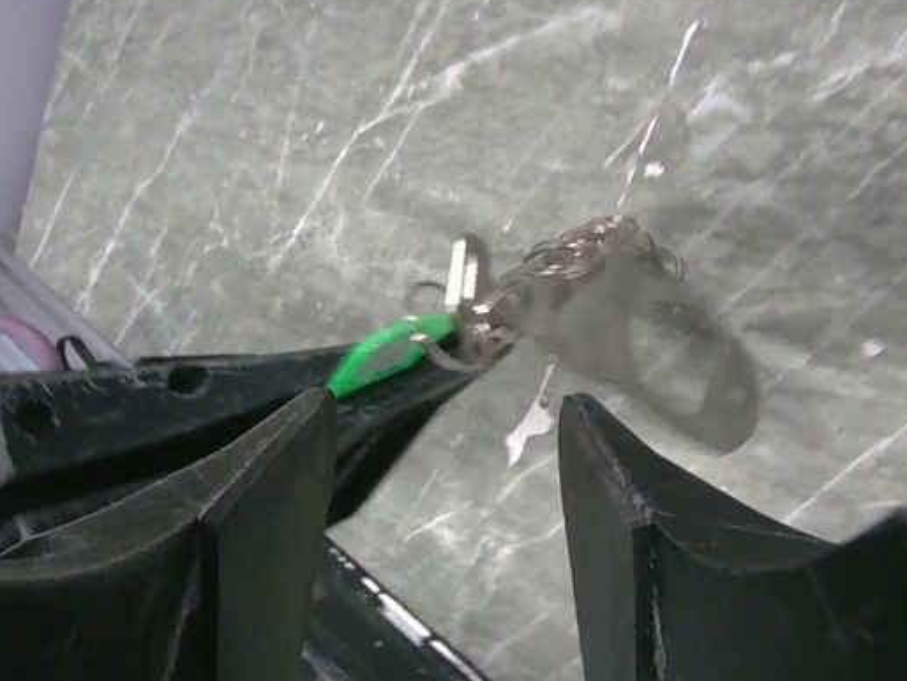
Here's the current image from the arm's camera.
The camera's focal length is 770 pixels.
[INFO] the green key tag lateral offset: left 1.5 centimeters
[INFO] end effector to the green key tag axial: 2.7 centimeters
